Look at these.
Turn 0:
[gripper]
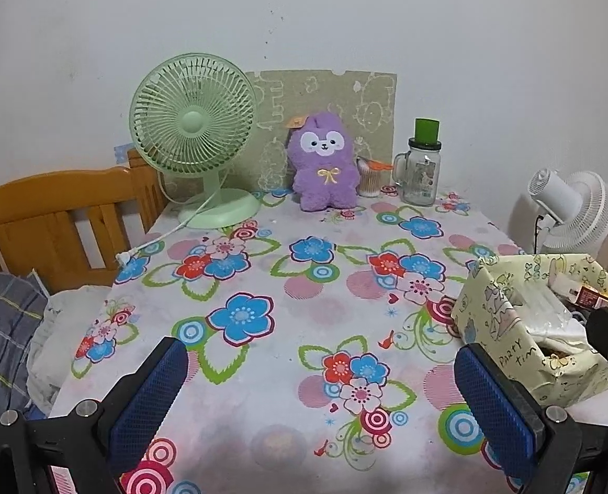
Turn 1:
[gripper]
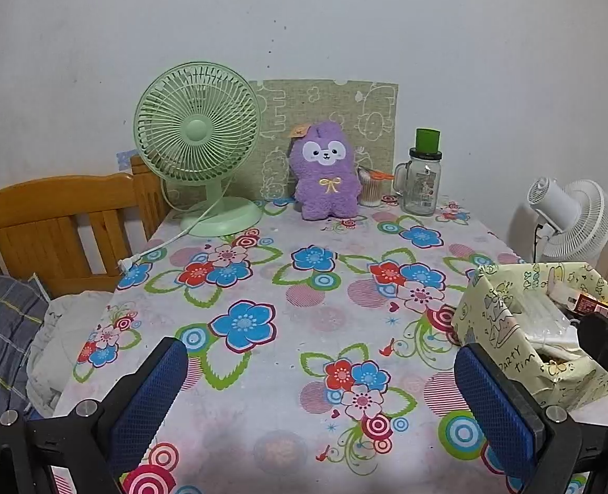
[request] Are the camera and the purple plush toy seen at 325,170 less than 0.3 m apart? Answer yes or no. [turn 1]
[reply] no
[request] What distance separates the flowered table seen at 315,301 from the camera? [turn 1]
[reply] The image puts the flowered table seen at 315,301 at a depth of 0.431 m.
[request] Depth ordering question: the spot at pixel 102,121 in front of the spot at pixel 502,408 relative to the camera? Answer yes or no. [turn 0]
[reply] no
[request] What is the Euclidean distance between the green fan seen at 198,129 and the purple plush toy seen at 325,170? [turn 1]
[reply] The real-world distance between the green fan seen at 198,129 and the purple plush toy seen at 325,170 is approximately 0.277 m.
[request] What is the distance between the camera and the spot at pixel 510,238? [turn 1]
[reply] The spot at pixel 510,238 sits 0.910 m from the camera.
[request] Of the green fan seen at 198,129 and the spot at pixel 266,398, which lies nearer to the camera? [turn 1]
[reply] In the comparison between the green fan seen at 198,129 and the spot at pixel 266,398, the closer to the camera is the spot at pixel 266,398.
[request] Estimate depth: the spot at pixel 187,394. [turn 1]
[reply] The camera's distance to the spot at pixel 187,394 comes out to 0.293 m.
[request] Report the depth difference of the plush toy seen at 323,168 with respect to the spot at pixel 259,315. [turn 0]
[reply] From the viewpoint, the plush toy seen at 323,168 is farther than the spot at pixel 259,315 by approximately 0.242 m.
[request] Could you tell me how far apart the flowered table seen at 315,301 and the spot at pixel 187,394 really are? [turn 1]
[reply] Taking depth into account, the flowered table seen at 315,301 and the spot at pixel 187,394 are 0.210 m apart.
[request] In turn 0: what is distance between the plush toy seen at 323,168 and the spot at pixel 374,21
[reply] The actual distance between the plush toy seen at 323,168 and the spot at pixel 374,21 is close to 0.378 m.
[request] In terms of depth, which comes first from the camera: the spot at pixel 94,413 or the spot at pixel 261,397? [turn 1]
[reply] Of the spot at pixel 94,413 and the spot at pixel 261,397, the one in front from the camera's view is the spot at pixel 94,413.
